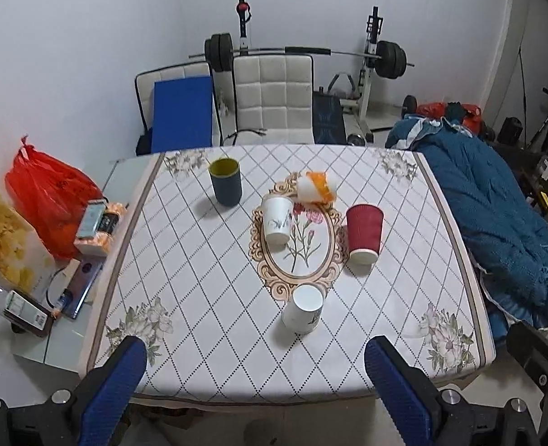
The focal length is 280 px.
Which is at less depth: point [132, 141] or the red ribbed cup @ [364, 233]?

The red ribbed cup @ [364, 233]

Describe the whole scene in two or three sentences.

A white table with a floral pattern stands in a room, with several cups lying or standing on it. Behind it are chairs and a barbell on a rack, with a red bag to the left and a dark blue padded fabric item to the right. Dark gripper parts show along the bottom edge of the view.

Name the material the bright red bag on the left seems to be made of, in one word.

Plastic

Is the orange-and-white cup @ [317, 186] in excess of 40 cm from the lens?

Yes

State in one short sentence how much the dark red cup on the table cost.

I can't tell the cup's price from the photo.

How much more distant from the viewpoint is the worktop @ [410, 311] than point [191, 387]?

About 9.5 cm

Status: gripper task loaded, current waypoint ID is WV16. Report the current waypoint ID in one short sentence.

The current waypoint ID is WV16.

